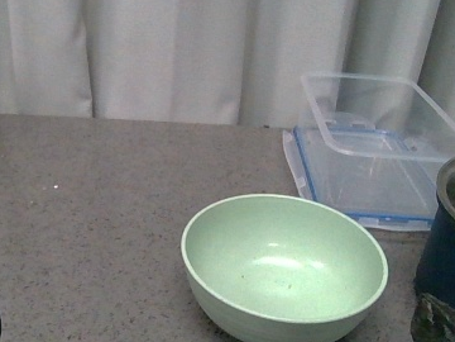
With respect to the fingers, the green bowl at (x=287, y=272) is located on the right.
Looking down the gripper's axis, the fingertips are behind the green bowl at (x=287, y=272) by 23.3 centimetres.
